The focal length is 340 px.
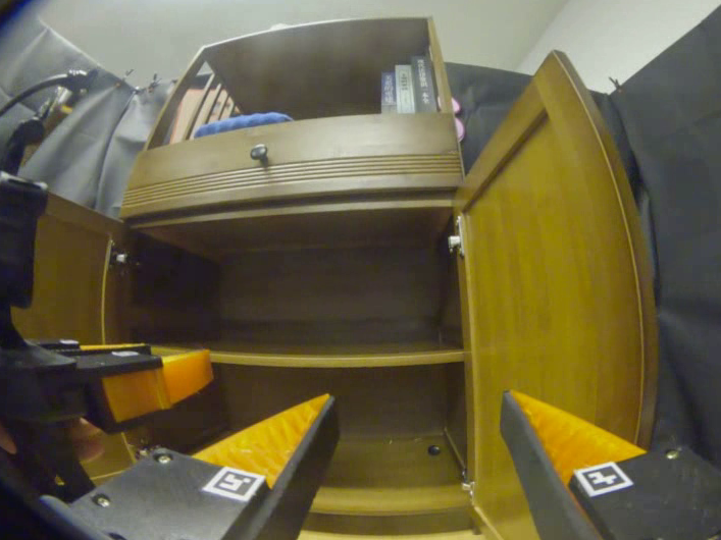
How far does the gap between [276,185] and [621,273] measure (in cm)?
40.6

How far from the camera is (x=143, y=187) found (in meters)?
0.44

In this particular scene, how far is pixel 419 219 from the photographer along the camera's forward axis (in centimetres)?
47.9

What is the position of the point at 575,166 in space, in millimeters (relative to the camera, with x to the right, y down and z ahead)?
(115, -65, 141)

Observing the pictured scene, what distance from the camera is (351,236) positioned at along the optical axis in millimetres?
600

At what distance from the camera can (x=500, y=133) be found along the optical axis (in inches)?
9.35

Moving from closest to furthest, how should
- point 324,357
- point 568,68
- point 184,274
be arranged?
point 568,68 → point 324,357 → point 184,274

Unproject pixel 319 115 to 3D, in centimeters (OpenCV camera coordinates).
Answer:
(-14.4, -53.7, 90.9)

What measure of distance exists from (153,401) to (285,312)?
0.56 meters

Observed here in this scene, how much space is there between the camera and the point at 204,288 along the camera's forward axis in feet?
2.35

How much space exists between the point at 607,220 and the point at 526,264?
0.10 meters

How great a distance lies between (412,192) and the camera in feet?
1.35

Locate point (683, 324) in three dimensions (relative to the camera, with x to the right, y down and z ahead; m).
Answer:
(0.914, 0.191, 0.584)

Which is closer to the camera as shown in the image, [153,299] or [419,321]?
[153,299]

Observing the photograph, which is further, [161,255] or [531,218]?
[161,255]

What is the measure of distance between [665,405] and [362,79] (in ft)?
4.73

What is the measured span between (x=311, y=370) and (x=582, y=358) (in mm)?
665

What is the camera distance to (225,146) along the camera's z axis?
1.459 ft

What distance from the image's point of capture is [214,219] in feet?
1.42

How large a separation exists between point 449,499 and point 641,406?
426 mm

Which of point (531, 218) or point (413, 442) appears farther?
point (413, 442)

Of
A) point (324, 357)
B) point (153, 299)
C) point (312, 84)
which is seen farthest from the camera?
point (312, 84)

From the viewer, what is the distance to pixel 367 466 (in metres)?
0.53
